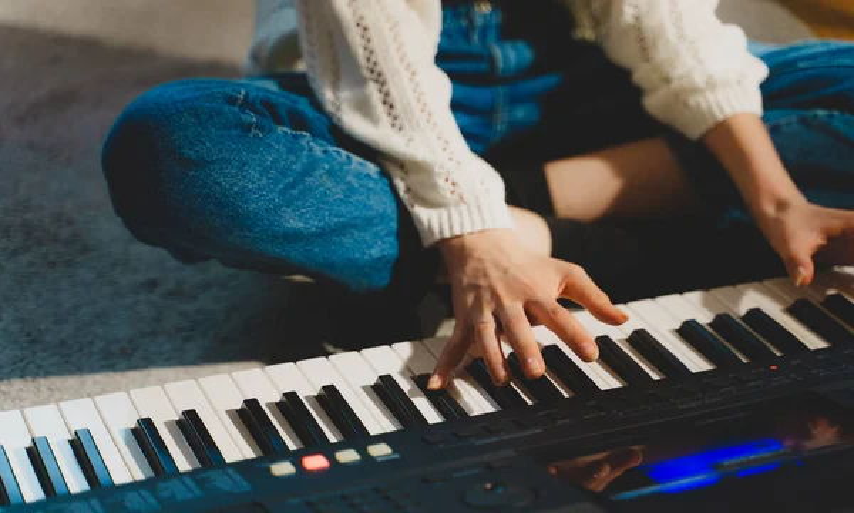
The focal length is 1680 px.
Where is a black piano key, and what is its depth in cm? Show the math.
Pixel: (658, 354)
Edges: (632, 334), (685, 376)
Span in the image = √((685 − 632)² + (376 − 334)²) = 68 px
True span ≈ 5.2 cm
Depth = focal length × true span ÷ span in the image = 1680 × 5.2 ÷ 68 = 128.5 cm
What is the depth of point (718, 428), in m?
1.179
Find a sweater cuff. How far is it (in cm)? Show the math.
Pixel: (461, 220)
Edges: (416, 227), (508, 213)
Span in the image = √((508 − 416)² + (227 − 213)²) = 93 px
True span ≈ 7.6 cm
Depth = focal length × true span ÷ span in the image = 1680 × 7.6 ÷ 93 = 137.3 cm
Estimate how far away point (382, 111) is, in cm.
140.9
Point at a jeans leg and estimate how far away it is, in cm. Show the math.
Pixel: (259, 188)
Edges: (114, 128), (436, 260)
Span in the image = √((436 − 114)² + (260 − 128)²) = 348 px
True span ≈ 28.6 cm
Depth = focal length × true span ÷ span in the image = 1680 × 28.6 ÷ 348 = 138.1 cm
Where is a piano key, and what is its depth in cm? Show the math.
Pixel: (57, 442)
Edges: (37, 406), (83, 490)
Span in the image = √((83 − 37)² + (490 − 406)²) = 96 px
True span ≈ 6.6 cm
Depth = focal length × true span ÷ span in the image = 1680 × 6.6 ÷ 96 = 115.5 cm
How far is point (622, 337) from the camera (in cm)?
131.5
